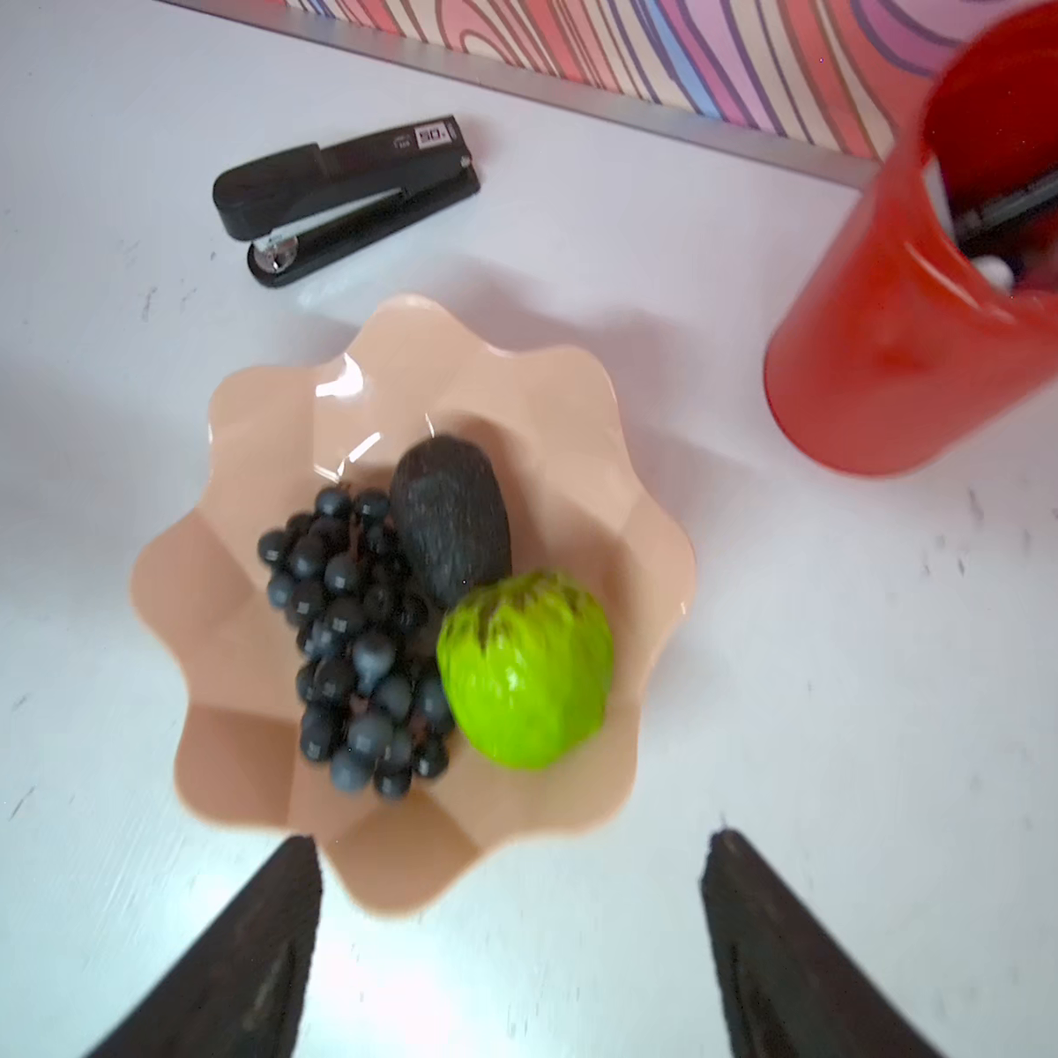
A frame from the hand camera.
In a per-half count of items, which half's total, left or right, does the black stapler at (314, 200) add to?
Left.

If a background remover erased everything farther away than the nearer of the red cup at (902, 354) and the black stapler at (314, 200), would the red cup at (902, 354) survive?
Yes.

If I tell you to grab whichever is farther right in the image, which do you take, the black stapler at (314, 200) or the lime-green round fruit at (525, 659)?
The lime-green round fruit.

To drag the lime-green round fruit at (525, 659) away from the red cup at (902, 354), should I pull it rightward in the picture?
No.

If the image were rotated a full 360 degrees, which side would the red cup at (902, 354) be on, left or right?
Right.

Turn the image upside down: which of the lime-green round fruit at (525, 659) or the red cup at (902, 354) would now appear lower?
The red cup.

